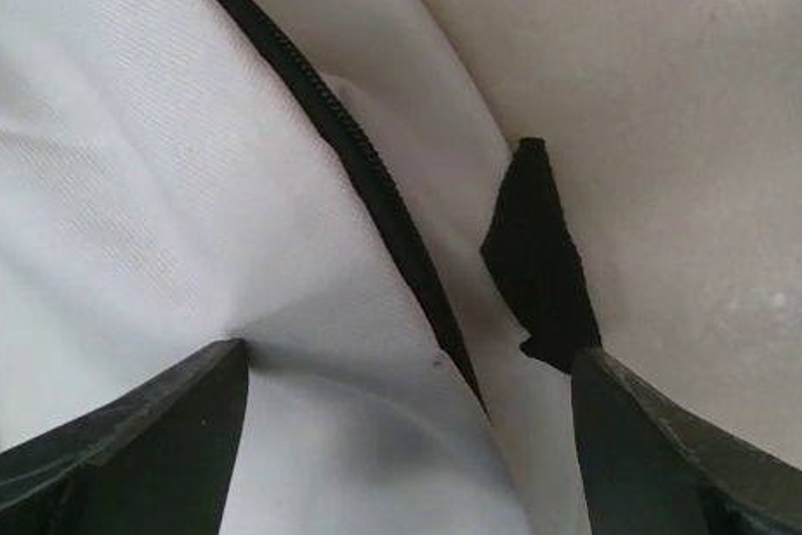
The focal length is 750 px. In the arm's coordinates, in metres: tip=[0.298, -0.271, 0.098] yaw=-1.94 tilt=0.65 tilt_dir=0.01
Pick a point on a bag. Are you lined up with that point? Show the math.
Bag: pixel (151, 327)
Spot straight below the gripper: (407, 360)
Error right in the picture ≈ -0.061 m
Error up in the picture ≈ -0.001 m
Picture right, in the arm's axes = (cos(yaw), sin(yaw)) = (cos(-1.94), sin(-1.94)) = (-0.361, -0.933)
Picture up, in the arm's axes = (-sin(yaw), cos(yaw)) = (0.933, -0.361)
Move = error right * picture right + error up * picture up = -0.061 * (-0.361, -0.933) + (-0.001) * (0.933, -0.361) = (0.021, 0.057) m
Goal = tip + move = (0.298, -0.271) + (0.021, 0.057) = (0.319, -0.214) m
Length of the move = sqrt(0.021^2 + 0.057^2) = 0.061 m
Lined up (within 0.02 m)? 0.061 >= 0.02, so no
